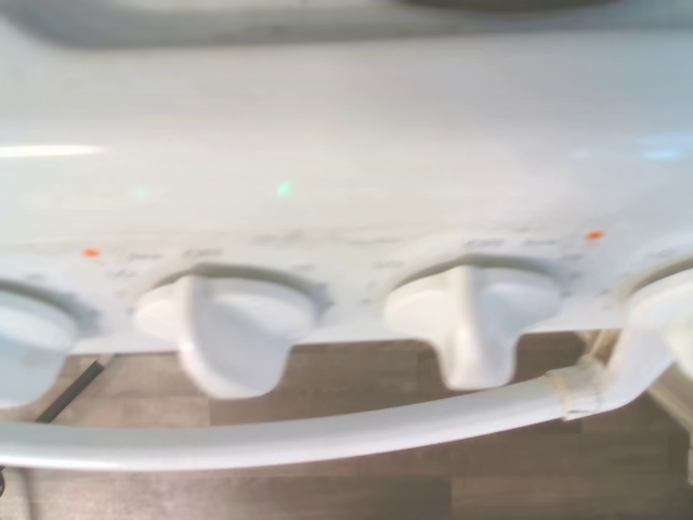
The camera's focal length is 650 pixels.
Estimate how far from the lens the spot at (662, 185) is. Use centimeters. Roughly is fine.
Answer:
Roughly 14 centimeters.
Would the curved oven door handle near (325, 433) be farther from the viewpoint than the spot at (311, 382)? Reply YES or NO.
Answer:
NO.
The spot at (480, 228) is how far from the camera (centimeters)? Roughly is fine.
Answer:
Roughly 15 centimeters.
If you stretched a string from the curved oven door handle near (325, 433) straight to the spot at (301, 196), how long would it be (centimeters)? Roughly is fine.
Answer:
Roughly 17 centimeters.
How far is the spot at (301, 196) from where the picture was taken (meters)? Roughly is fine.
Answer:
Roughly 0.14 meters.
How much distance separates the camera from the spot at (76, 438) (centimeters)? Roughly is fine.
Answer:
Roughly 28 centimeters.
